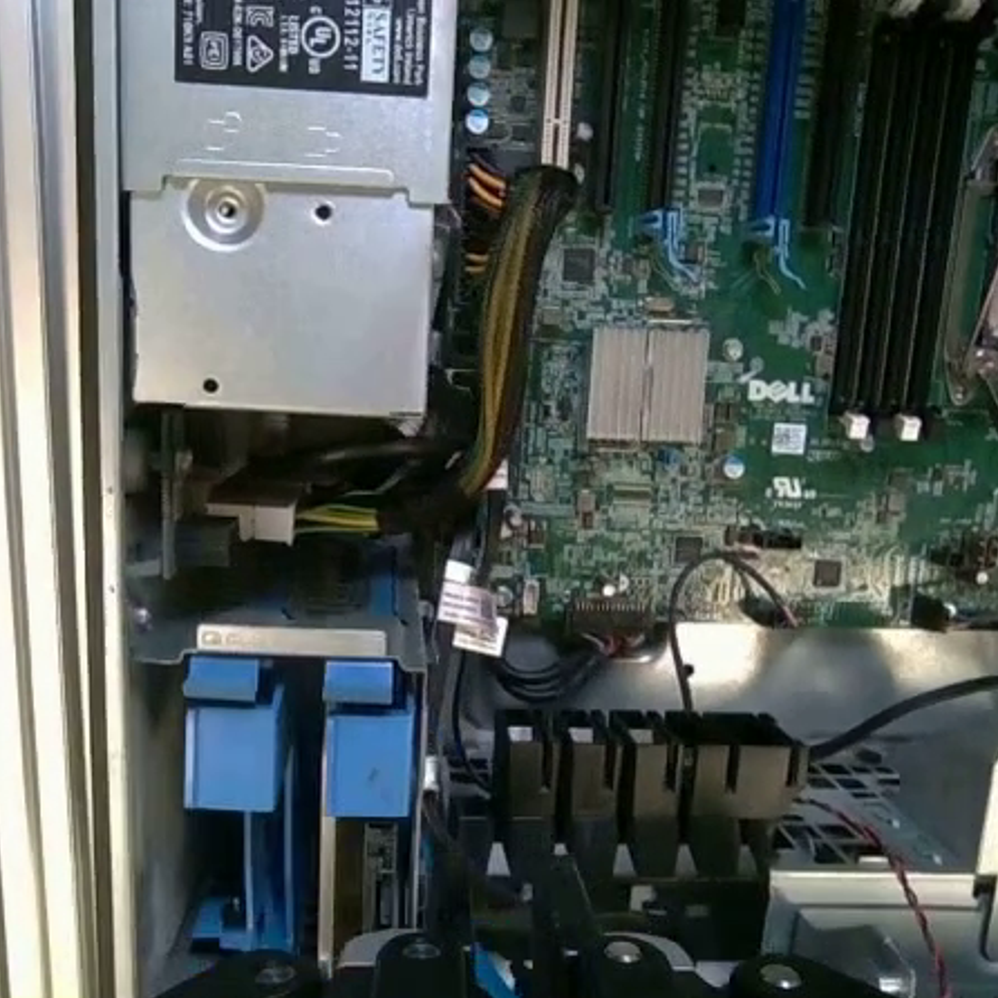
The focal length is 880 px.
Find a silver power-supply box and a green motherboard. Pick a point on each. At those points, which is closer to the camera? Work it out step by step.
Silver power-supply box: pixel (283, 115), depth ≈ 17.4 cm
Green motherboard: pixel (918, 441), depth ≈ 33.9 cm
Depths: 17.4 < 33.9
Closer to the camera: silver power-supply box
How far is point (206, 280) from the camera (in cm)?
18.0
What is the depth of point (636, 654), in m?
0.364
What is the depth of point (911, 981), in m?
0.224
